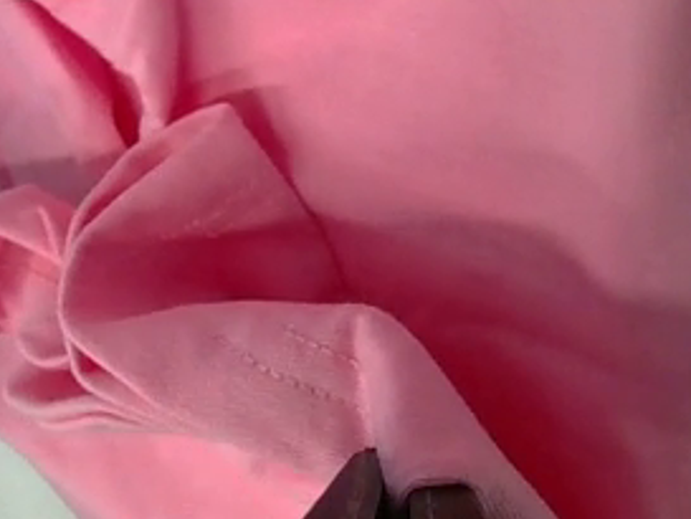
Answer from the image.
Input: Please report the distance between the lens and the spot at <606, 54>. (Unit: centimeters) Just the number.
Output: 12.4
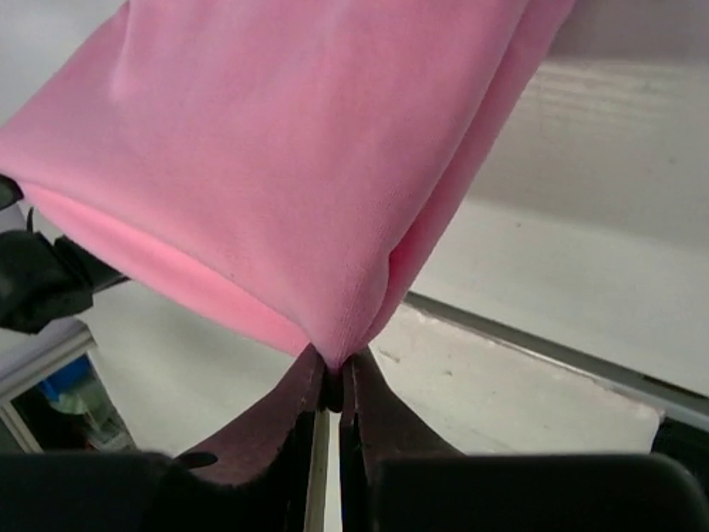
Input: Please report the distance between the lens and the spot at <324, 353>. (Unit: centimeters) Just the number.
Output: 12.8
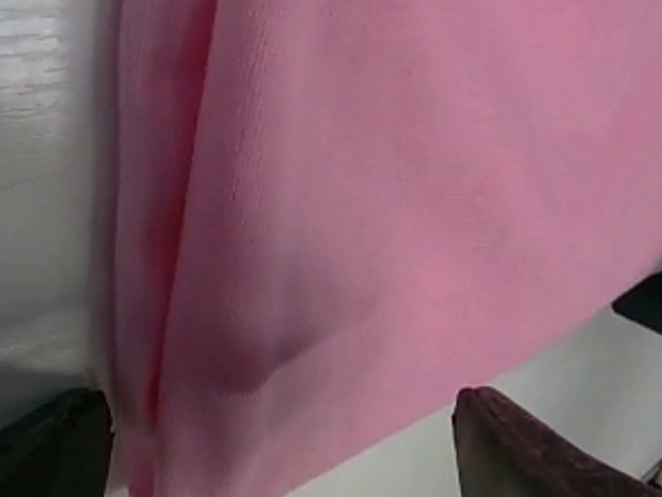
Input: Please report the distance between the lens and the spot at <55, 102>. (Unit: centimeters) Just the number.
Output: 11.9
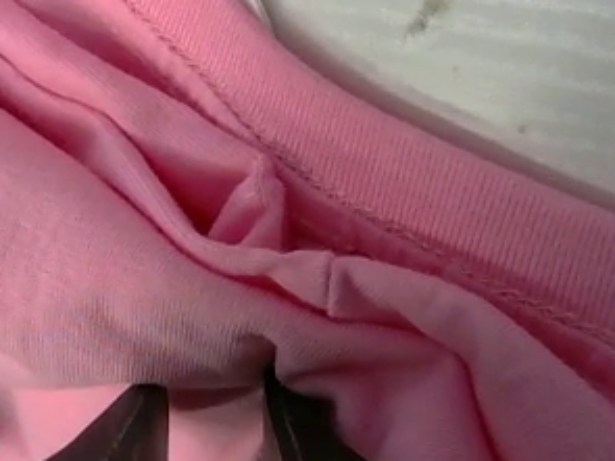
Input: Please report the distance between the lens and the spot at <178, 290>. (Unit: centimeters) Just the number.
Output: 13.9
